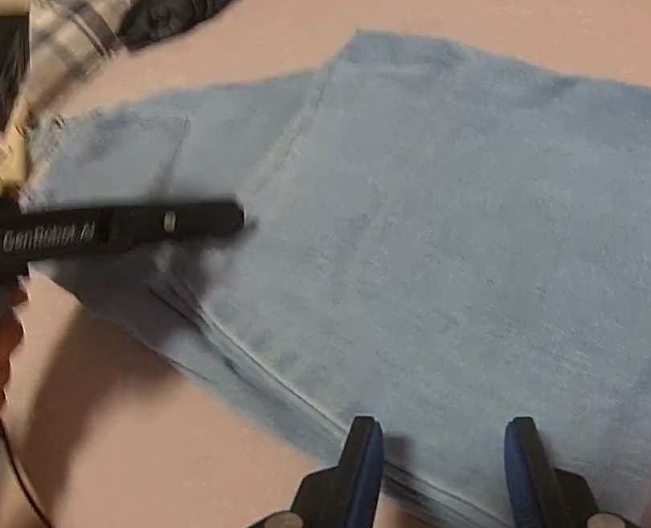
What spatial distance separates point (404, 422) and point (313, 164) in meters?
0.138

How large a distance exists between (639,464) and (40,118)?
2.568 ft

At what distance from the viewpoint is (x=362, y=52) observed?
0.274 m

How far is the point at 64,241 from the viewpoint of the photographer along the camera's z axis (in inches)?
6.59

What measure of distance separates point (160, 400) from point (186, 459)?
3.5cm

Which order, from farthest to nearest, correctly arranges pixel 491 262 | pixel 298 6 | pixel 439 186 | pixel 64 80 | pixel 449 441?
1. pixel 64 80
2. pixel 298 6
3. pixel 439 186
4. pixel 491 262
5. pixel 449 441

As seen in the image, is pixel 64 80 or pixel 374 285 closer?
pixel 374 285

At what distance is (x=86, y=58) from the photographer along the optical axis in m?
0.671

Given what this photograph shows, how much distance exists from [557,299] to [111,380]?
0.211m

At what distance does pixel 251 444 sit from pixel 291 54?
0.294 metres

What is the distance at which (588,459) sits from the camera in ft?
0.370

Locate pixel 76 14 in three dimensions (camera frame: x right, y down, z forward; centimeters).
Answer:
(-42.4, -39.9, 65.6)

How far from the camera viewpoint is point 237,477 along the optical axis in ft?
0.555

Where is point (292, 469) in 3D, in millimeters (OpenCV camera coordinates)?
(-14, 70, 161)

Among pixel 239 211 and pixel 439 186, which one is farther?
pixel 239 211

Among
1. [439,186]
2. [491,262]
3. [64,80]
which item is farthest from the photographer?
[64,80]

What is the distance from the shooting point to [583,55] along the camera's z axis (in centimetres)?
22.2

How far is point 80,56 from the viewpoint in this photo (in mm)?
665

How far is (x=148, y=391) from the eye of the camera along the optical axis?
0.216m

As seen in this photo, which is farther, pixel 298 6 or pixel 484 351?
pixel 298 6

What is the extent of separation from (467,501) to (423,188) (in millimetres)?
121

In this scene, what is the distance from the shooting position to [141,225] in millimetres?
198

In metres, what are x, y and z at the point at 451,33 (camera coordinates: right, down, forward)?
(0.072, -0.149, 0.286)
